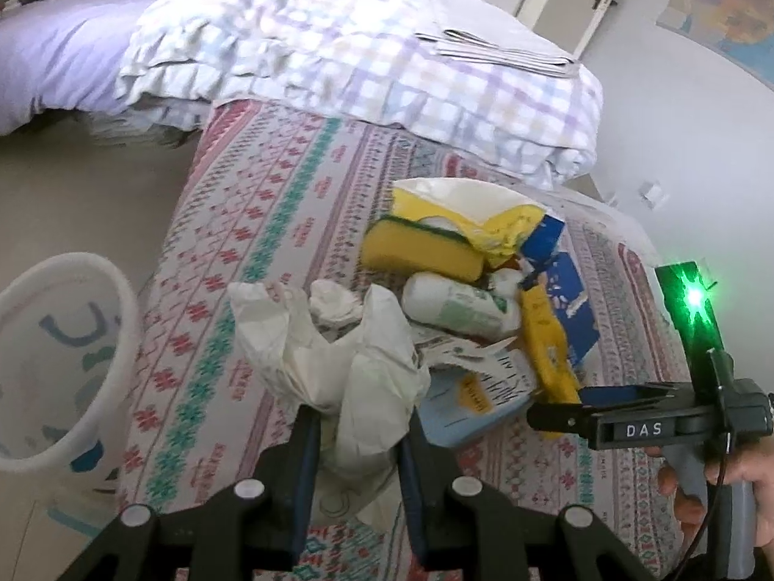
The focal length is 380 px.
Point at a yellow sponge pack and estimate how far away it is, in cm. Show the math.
Location: (400, 246)
Edge pixels: (420, 271), (427, 225)
Apparent size = √((427 - 420)² + (271 - 225)²) = 47 px
Actual size ≈ 3.4 cm
Depth = focal length · actual size / apparent size = 380 · 3.4 / 47 = 27.5 cm
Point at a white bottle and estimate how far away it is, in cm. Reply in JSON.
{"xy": [437, 301], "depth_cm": 27.2}
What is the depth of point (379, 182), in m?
0.386
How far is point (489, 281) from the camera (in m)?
0.306
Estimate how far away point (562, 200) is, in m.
0.495
